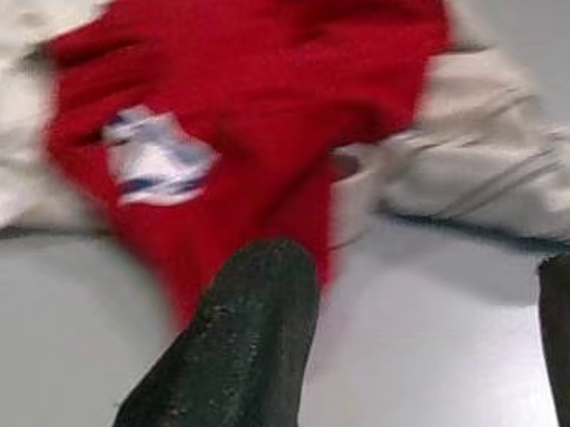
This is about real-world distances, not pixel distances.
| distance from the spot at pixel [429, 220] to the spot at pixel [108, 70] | 22.3 cm. |
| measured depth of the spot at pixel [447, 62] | 37.6 cm. |
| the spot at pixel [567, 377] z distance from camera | 8.3 cm. |
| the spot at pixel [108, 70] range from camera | 43.5 cm. |
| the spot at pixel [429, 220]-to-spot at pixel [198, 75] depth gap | 6.3 cm. |
